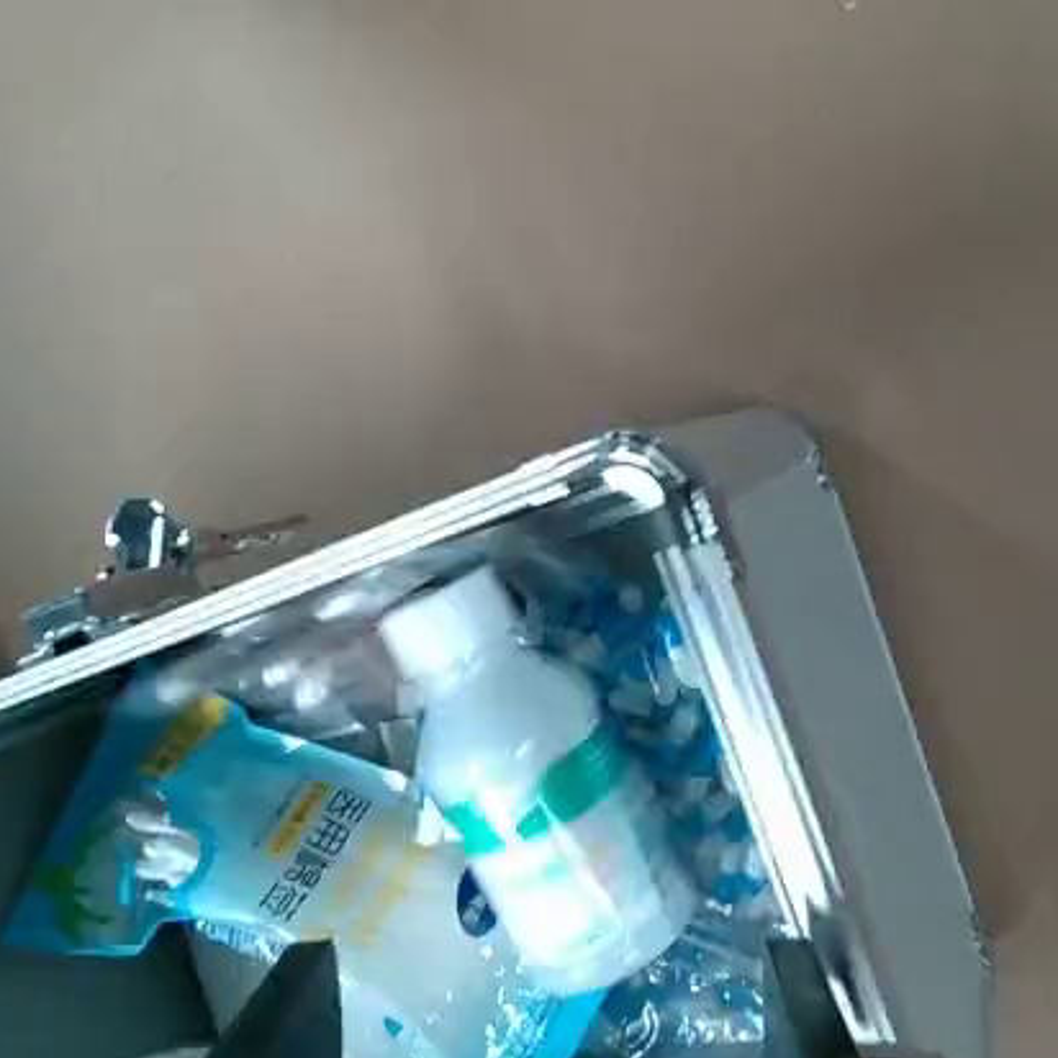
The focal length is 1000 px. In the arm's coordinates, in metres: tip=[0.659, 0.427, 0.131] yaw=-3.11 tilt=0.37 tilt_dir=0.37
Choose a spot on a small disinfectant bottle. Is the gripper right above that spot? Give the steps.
Small disinfectant bottle: at (532, 810)
Spot straight below the gripper: (699, 777)
Offset right in the image ≈ -0.029 m
Offset up in the image ≈ 0.001 m
Image right, in the arm's axes = (cos(yaw), sin(yaw)) = (cos(-3.11), sin(-3.11)) = (-1.000, -0.032)
Image up, in the arm's axes = (-sin(yaw), cos(yaw)) = (0.032, -1.000)
Move = offset right × image right + offset up × image up = -0.029 × (-1.000, -0.032) + 0.001 × (0.032, -1.000) = (0.029, 0.000) m
Target = tip + move = (0.659, 0.427) + (0.029, 0.000) = (0.688, 0.427) m
Length of the move = √(0.029² + 0.000²) = 0.029 m
Lined up (within 0.02 m)? 0.029 ≥ 0.02, so no
